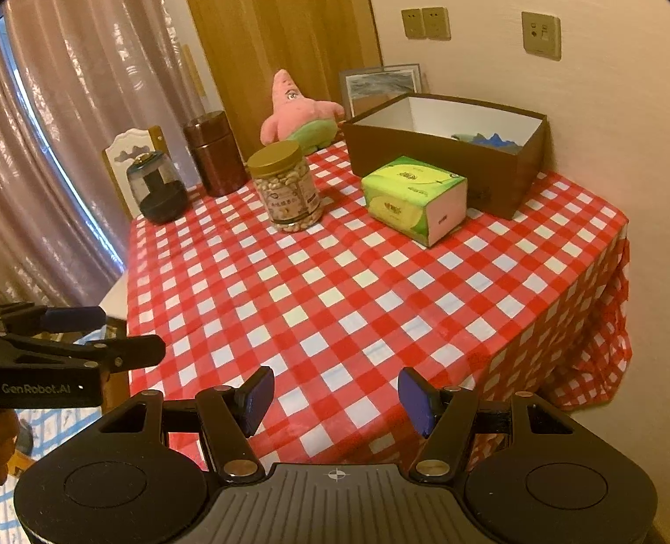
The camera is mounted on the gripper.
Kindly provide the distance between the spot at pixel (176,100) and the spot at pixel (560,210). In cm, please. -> 165.0cm
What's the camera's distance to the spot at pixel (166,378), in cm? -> 38.2cm
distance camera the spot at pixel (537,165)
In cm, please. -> 51.8cm
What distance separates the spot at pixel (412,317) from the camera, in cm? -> 38.3cm
